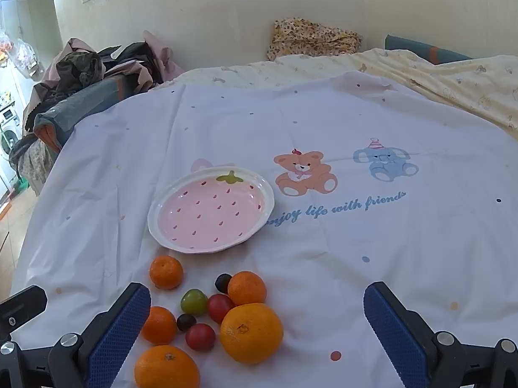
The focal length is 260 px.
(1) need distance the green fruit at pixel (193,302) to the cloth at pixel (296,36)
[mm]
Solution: 1618
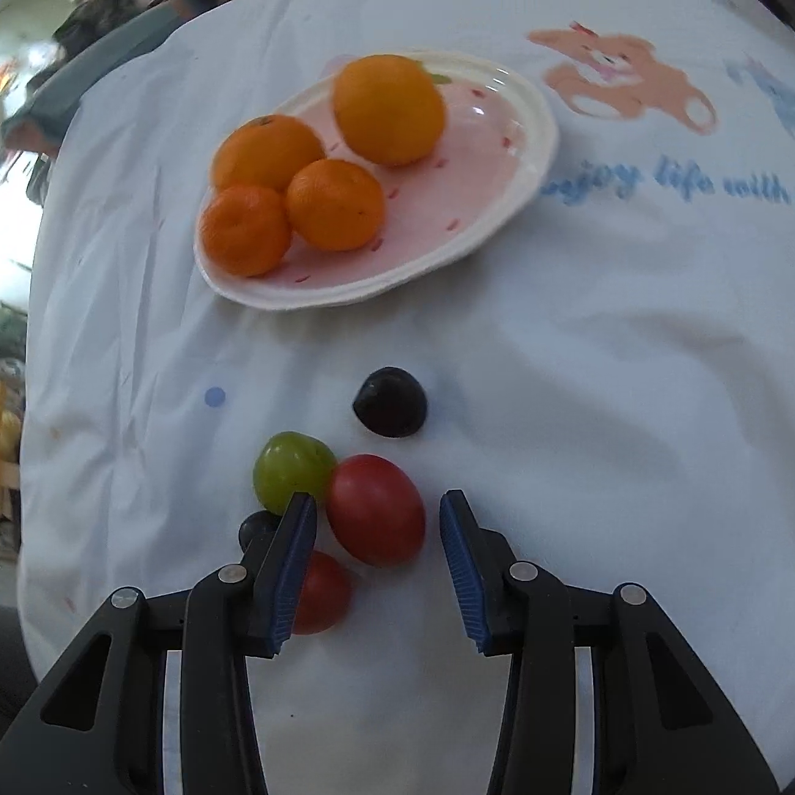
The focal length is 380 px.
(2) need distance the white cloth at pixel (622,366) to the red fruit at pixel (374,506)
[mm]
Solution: 92
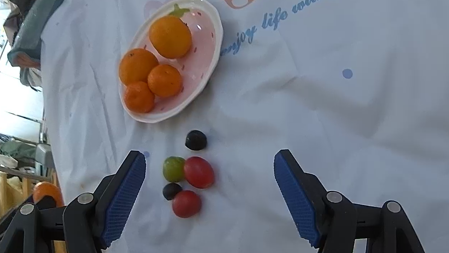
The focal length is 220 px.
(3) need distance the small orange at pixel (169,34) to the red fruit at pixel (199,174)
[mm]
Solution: 179
